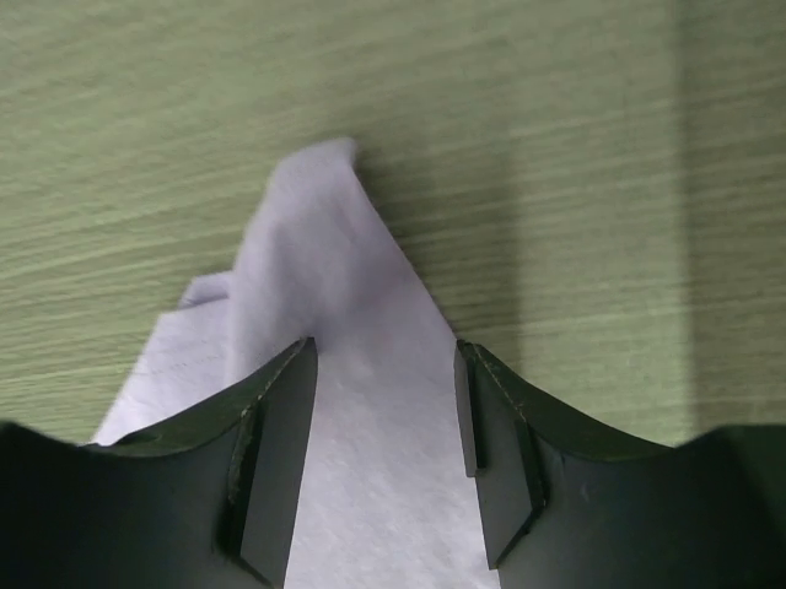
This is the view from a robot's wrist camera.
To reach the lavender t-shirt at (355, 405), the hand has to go left.
